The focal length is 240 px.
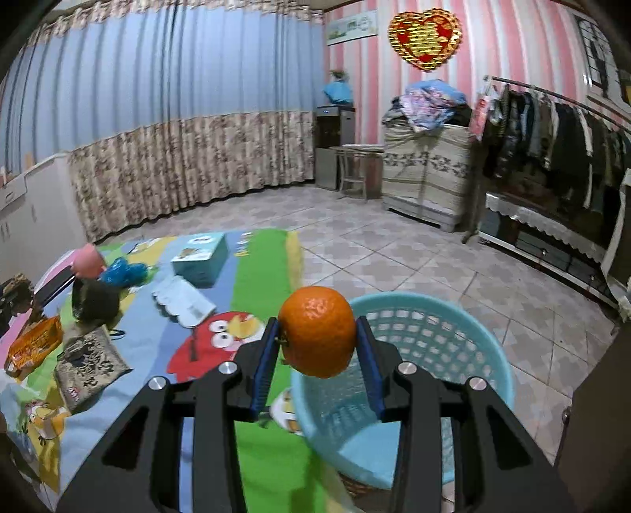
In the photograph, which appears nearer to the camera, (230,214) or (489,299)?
(489,299)

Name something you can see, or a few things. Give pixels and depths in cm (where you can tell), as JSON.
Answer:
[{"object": "orange packet", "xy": [36, 345]}, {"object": "turquoise plastic basket", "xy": [434, 328], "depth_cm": 31.0}]

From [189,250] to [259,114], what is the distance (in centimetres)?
255.5

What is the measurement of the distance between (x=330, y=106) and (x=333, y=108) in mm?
66

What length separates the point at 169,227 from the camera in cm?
188.5

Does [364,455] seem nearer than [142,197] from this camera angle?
Yes

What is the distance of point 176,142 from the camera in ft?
6.154

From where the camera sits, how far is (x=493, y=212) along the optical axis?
148.6 cm

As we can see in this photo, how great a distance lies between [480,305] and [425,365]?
94.6 cm

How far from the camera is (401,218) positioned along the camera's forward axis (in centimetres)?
200.6

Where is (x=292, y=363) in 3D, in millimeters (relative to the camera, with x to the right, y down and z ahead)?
(-12, 53, 115)

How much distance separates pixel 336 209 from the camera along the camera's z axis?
219.5cm

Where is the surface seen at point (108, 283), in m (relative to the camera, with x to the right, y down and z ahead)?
(-0.321, 0.038, 0.272)

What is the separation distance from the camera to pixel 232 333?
0.280m

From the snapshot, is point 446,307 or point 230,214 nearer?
point 446,307

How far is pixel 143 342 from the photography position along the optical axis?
24.9cm

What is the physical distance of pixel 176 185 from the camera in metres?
2.069

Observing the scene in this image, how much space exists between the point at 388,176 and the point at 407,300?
6.390 feet
